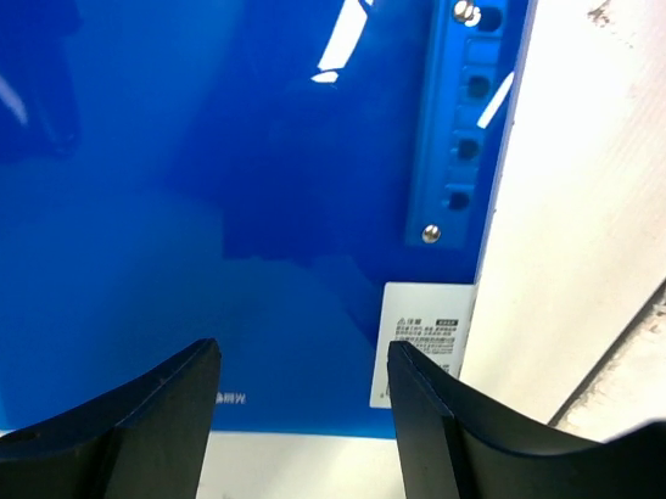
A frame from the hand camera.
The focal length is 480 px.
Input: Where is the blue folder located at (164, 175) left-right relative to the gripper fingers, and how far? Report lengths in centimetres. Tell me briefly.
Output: Something like 5.9 cm left.
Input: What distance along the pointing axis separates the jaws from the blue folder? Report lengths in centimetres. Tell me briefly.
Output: Estimated 8.2 cm.
